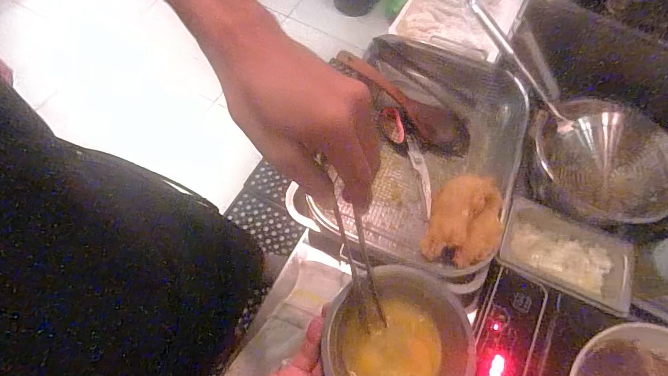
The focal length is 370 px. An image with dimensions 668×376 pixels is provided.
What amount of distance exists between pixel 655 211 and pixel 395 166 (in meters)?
0.350

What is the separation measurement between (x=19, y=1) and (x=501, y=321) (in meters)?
0.607

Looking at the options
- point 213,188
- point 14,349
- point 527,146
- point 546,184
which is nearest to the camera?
point 14,349

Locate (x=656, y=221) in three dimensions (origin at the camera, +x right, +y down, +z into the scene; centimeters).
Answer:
(42.2, 4.3, 48.4)

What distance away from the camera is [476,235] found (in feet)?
1.614

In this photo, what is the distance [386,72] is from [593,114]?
321 millimetres

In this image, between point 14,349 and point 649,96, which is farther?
point 649,96

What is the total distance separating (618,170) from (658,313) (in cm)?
18.7

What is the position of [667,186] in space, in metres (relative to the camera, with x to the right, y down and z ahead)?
(0.431, -0.002, 0.479)

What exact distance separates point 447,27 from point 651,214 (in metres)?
0.475

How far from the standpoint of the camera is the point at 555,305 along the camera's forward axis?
494mm

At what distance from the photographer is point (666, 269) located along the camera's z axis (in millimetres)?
474

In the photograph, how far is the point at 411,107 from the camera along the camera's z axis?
65.9cm

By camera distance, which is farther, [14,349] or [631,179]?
[631,179]

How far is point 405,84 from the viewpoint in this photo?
665 millimetres

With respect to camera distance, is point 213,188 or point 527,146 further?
point 527,146

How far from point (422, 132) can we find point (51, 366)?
57.0 cm

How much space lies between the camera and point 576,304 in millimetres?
495

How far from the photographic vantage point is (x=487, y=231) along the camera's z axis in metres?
0.490

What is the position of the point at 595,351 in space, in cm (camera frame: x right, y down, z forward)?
(30.7, 19.2, 43.5)

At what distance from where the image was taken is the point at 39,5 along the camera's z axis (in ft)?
1.083

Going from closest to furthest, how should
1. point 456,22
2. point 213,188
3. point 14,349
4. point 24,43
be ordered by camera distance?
point 14,349
point 24,43
point 213,188
point 456,22

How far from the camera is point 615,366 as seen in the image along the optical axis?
42.9 centimetres
